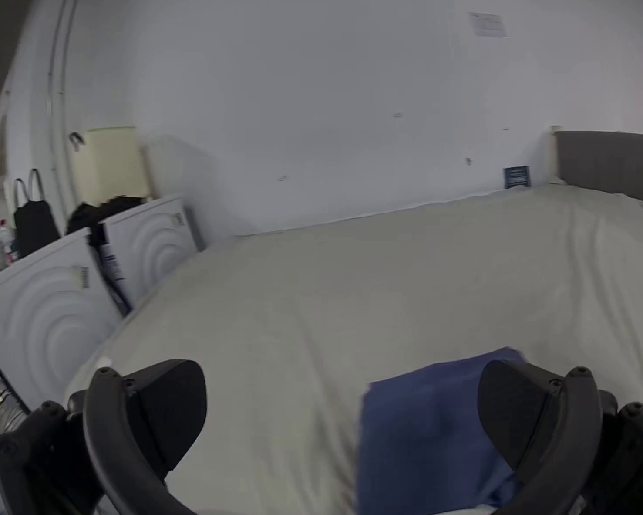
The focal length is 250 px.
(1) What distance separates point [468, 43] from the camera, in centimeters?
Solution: 80.6
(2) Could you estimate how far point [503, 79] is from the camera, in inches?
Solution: 33.4
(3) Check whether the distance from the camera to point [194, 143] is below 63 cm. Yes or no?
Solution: No.
